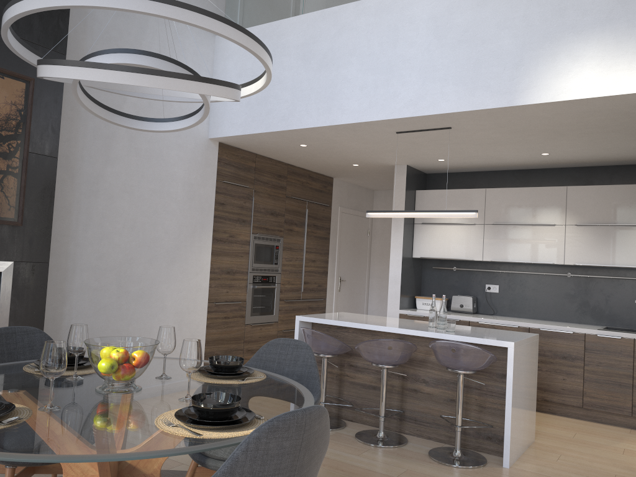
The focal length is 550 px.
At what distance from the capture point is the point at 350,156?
19.6ft

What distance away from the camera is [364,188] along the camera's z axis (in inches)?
325

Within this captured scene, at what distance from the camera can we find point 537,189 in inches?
226

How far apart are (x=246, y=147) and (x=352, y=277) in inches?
116

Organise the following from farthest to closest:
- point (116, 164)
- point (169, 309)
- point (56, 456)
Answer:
point (169, 309)
point (116, 164)
point (56, 456)

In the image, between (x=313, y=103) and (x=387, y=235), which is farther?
(x=387, y=235)

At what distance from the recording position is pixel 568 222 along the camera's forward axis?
5.56 m

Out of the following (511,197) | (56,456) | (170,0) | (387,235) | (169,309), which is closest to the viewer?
(56,456)

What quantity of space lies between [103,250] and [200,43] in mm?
2281

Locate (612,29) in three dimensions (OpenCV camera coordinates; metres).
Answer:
(1.91, -1.36, 3.58)

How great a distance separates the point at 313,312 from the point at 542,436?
10.9 feet

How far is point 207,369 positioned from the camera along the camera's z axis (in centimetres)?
250

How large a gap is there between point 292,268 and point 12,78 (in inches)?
153

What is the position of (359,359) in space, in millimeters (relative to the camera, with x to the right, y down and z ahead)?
(347, 1022, 4634)

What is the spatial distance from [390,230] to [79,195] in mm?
4973

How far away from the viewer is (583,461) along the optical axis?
3974 millimetres

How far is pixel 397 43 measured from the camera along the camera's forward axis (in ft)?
14.5

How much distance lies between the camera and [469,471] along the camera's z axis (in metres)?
3.63

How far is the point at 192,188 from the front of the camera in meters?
5.35

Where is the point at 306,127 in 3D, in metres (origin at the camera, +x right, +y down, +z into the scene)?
(-0.10, -0.98, 4.87)

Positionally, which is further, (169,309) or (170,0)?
(169,309)

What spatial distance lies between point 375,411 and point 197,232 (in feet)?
7.87

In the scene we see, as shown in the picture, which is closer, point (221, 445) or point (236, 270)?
point (221, 445)
